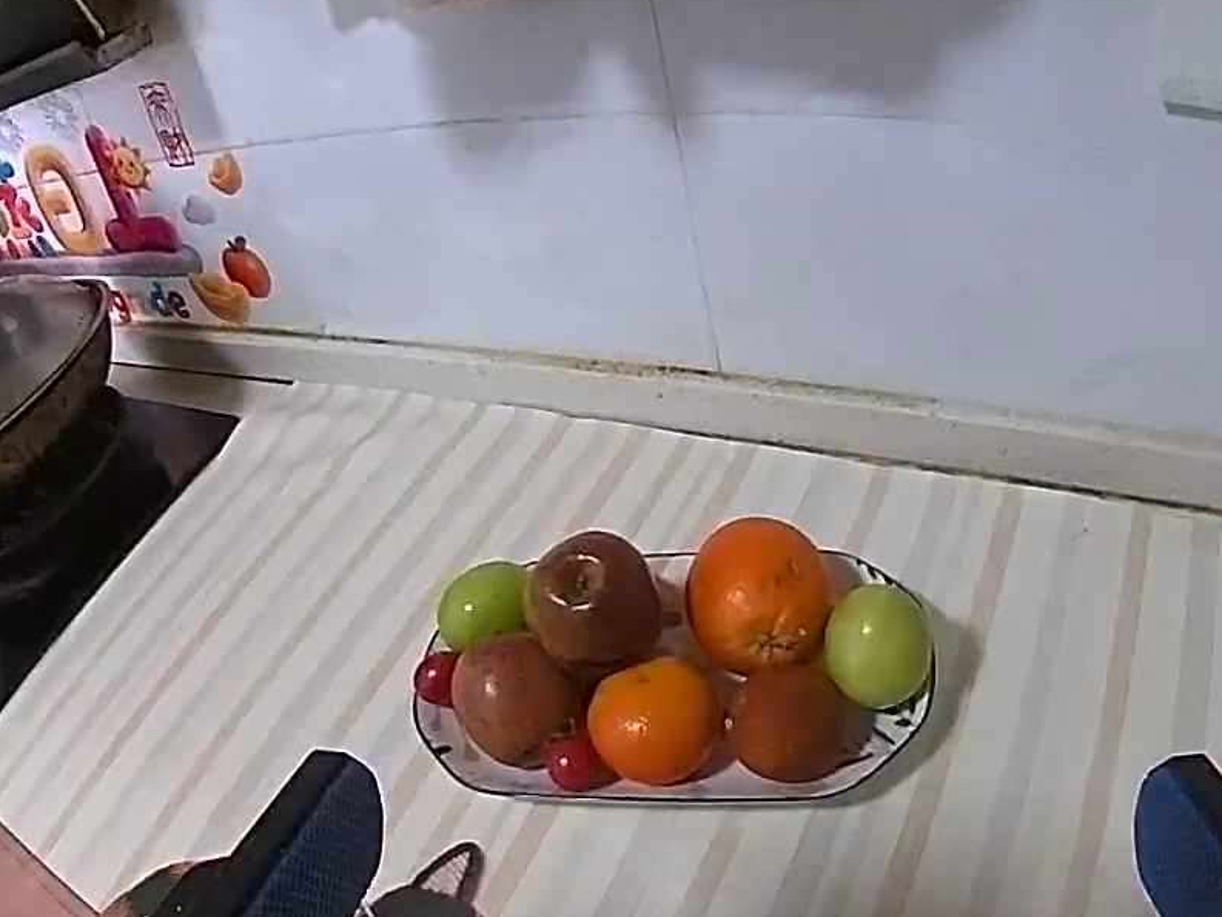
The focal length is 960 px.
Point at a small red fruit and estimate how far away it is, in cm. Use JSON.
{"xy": [577, 771], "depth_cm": 44.0}
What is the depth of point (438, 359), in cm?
71.7
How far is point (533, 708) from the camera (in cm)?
44.6
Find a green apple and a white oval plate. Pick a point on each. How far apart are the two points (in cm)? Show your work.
Green apple: at (877, 654), depth ~ 43.6 cm
White oval plate: at (723, 785), depth ~ 44.6 cm
Difference in the image plane ~ 9.8 cm
Depth difference = 44.6 - 43.6 = 1.0 cm
Distance = sqrt(difference in the image plane**2 + depth difference**2) = sqrt(9.8**2 + 1.0**2) = 9.9 cm
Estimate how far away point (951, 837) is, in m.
0.43
